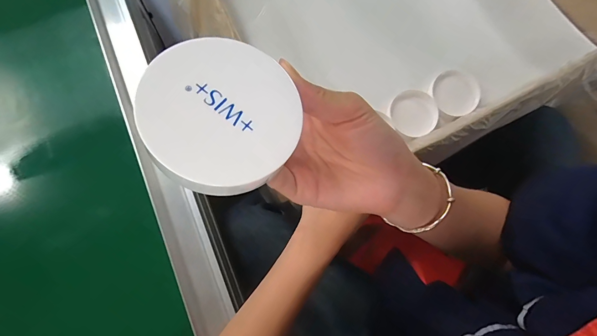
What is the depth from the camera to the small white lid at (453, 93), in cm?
51.9
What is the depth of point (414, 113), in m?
0.503
